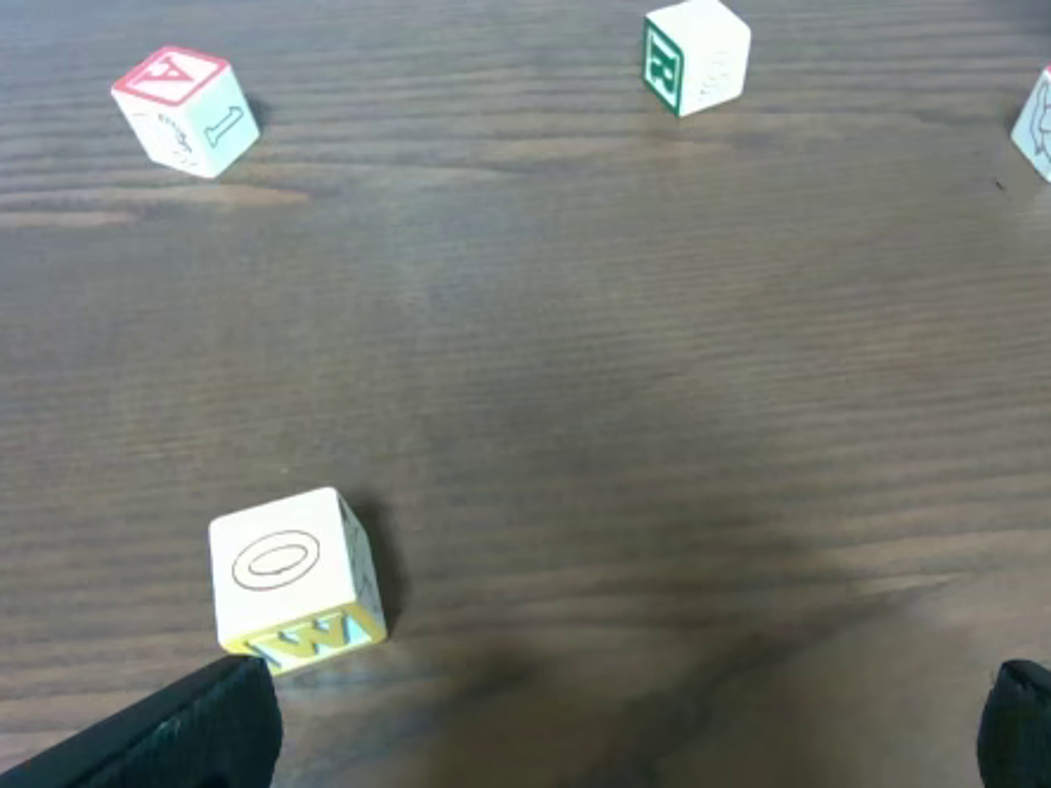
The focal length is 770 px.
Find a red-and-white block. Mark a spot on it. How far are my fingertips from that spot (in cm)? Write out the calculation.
Where the fingertips would meet: pixel (616, 699), depth ≈ 9.5 cm
Red-and-white block: pixel (178, 95), depth ≈ 26.1 cm
Forward = object depth − fingertip depth = 26.1 − 9.5 = 16.6 cm
Right of the fingertips ≈ -15.2 cm
Down from the fingertips ≈ -14.8 cm
Straight-line distance = √(forward² + right² + down²) = √(16.6² + (-15.2)² + (-14.8)²) = 26.9 cm
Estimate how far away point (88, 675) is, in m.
0.186
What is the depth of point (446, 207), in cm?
27.6
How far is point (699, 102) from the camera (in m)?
0.306
